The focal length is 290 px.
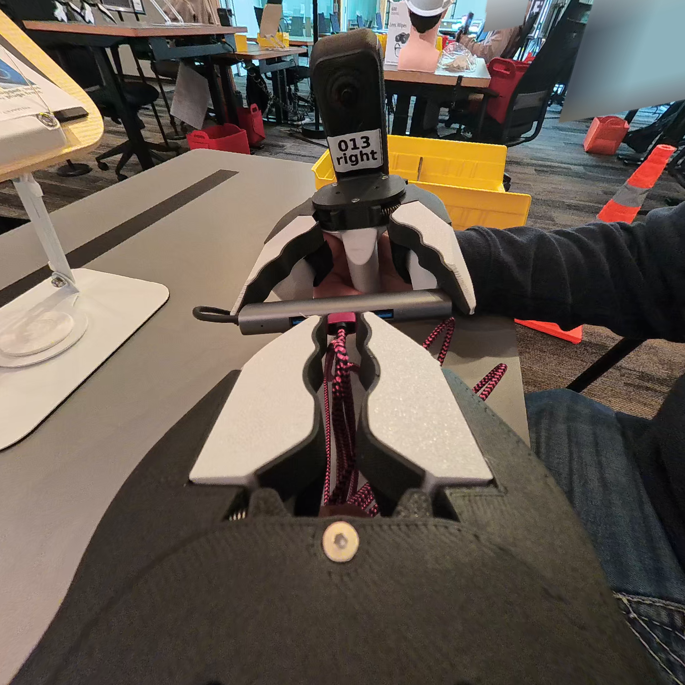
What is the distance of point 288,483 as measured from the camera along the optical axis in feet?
0.227

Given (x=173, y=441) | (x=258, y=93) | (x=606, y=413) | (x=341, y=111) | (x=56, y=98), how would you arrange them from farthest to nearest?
(x=258, y=93)
(x=606, y=413)
(x=56, y=98)
(x=341, y=111)
(x=173, y=441)

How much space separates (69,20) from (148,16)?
20.44 inches

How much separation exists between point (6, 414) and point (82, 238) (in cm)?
31.9

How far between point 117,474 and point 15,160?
0.255 metres

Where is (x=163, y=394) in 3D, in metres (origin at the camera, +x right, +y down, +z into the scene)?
(-0.168, 0.049, 0.270)

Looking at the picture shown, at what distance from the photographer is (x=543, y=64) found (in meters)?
1.667

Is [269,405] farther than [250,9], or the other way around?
[250,9]

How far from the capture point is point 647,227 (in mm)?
291

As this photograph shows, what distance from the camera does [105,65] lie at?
1728mm

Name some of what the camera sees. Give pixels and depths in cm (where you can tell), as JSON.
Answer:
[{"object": "yellow bin", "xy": [463, 178], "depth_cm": 52.3}, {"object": "hub", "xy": [407, 302], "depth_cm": 14.8}, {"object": "pink-and-black braided cable", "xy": [339, 389]}]

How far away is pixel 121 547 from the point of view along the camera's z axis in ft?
0.170

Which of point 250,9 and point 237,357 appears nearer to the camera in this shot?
point 237,357

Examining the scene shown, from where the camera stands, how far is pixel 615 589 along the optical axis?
0.200 meters

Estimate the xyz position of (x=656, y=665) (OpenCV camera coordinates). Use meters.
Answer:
(0.184, 0.189, 0.168)

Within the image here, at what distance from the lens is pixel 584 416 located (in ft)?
1.045

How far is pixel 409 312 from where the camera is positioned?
0.148 metres

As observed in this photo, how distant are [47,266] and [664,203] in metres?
3.764
